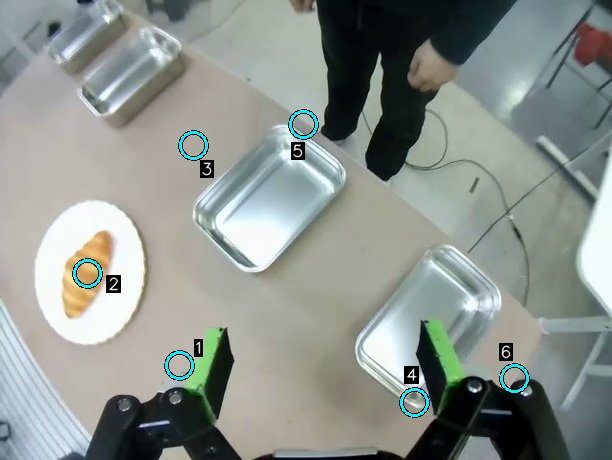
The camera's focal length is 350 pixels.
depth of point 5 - 50.8 cm
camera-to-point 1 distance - 43.0 cm
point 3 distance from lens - 50.8 cm
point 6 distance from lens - 41.1 cm
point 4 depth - 40.0 cm
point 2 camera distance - 42.4 cm
